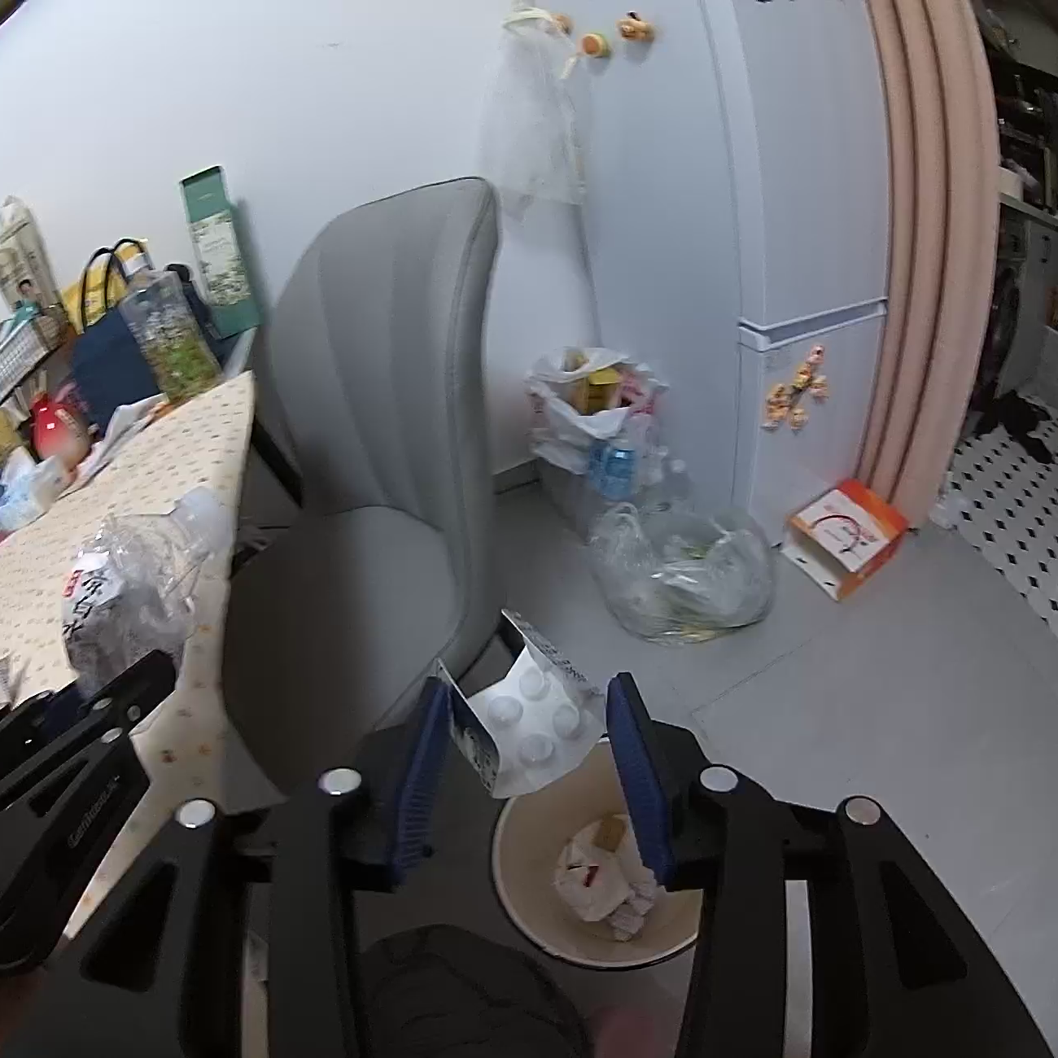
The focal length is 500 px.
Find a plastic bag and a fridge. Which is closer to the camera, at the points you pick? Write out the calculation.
Plastic bag: pixel (679, 574), depth ≈ 89.1 cm
Fridge: pixel (793, 229), depth ≈ 56.7 cm
Compare the depths: 56.7 < 89.1
Closer: fridge
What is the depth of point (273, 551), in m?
0.755
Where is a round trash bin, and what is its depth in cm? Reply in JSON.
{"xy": [535, 824], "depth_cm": 51.2}
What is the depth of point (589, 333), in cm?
118.2
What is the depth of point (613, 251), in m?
0.904
